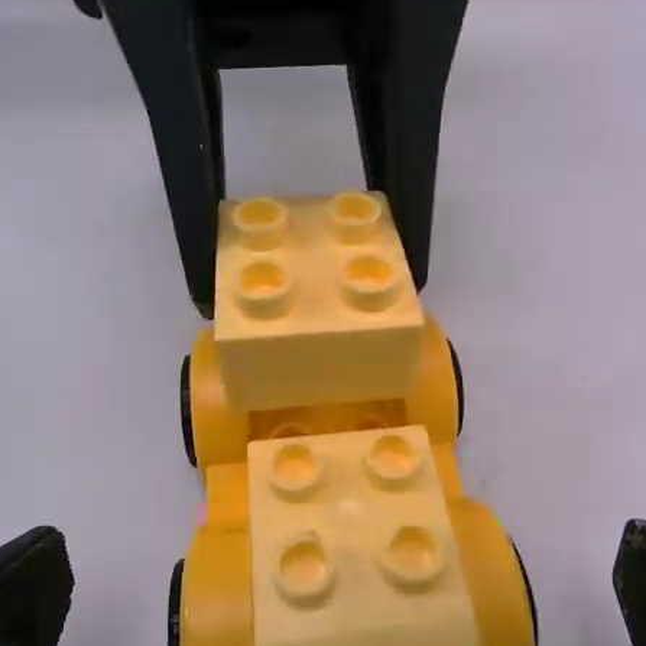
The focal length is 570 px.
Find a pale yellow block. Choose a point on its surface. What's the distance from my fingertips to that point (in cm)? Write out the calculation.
Where the fingertips would meet: at (341, 555), depth: about 9.5 cm
Pale yellow block: at (359, 587), depth: about 8.2 cm
Ahead = object depth - fingertip depth = 8.2 - 9.5 = -1.3 cm
Right of the fingertips: about 0.2 cm
Down from the fingertips: about 0.0 cm
Total distance = sqrt(ahead^2 + right^2 + down^2) = sqrt((-1.3)^2 + 0.2^2 + 0.0^2) = 1.3 cm
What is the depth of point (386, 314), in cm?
9.1
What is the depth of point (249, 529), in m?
0.089
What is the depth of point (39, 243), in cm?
19.3
